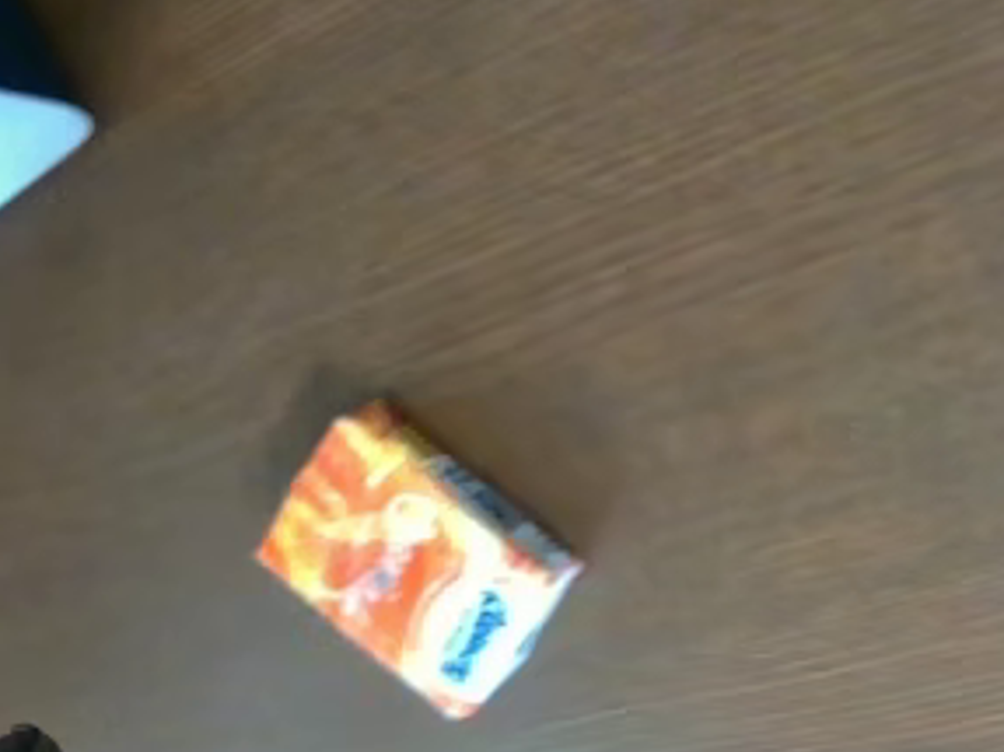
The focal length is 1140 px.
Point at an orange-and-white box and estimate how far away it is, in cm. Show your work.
Pixel: (404, 547)
Endpoints: (302, 468), (529, 650)
Size in the image = √((529 - 302)² + (650 - 468)²) = 291 px
Physical size ≈ 7.8 cm
Depth = focal length · physical size / size in the image = 1140 · 7.8 / 291 = 30.6 cm
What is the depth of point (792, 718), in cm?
30.3
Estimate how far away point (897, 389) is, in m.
0.273
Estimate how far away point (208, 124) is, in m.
0.321
